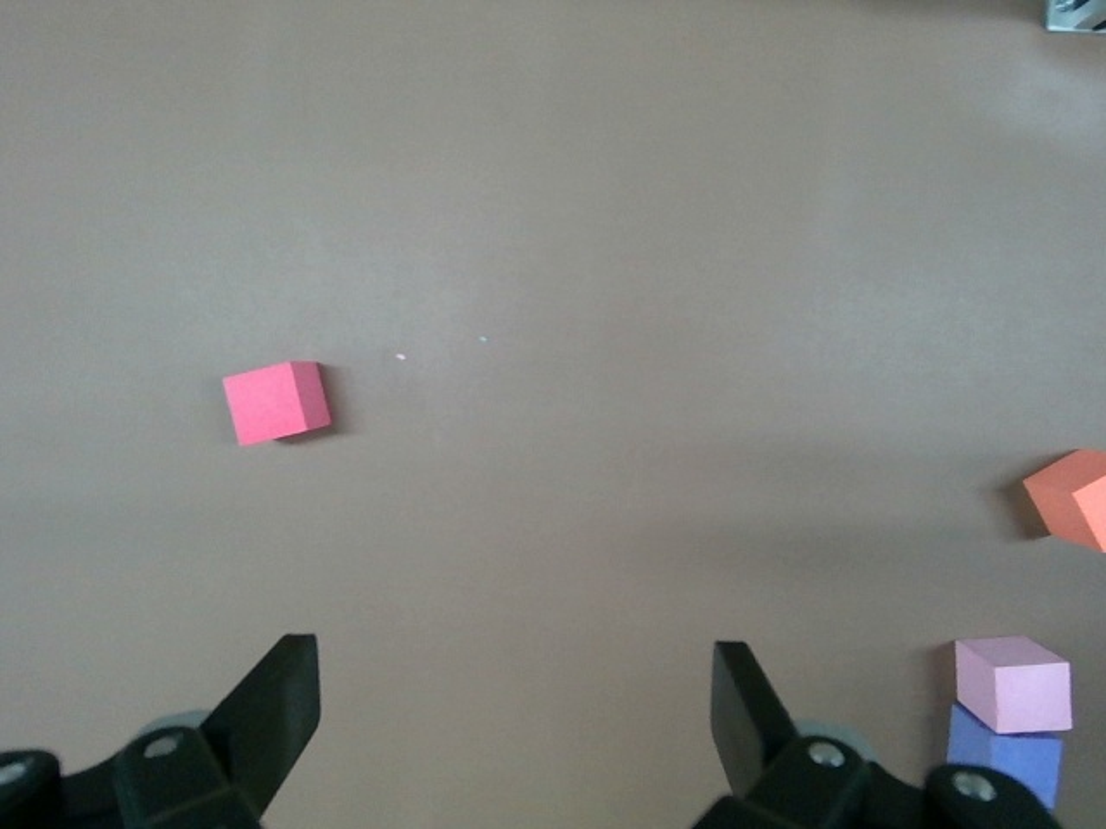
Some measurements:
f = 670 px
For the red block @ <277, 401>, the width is 8 cm.
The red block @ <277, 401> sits 56 cm from the camera.
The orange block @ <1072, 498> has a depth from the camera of 55 cm.
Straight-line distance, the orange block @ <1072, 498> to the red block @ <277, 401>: 67 cm.
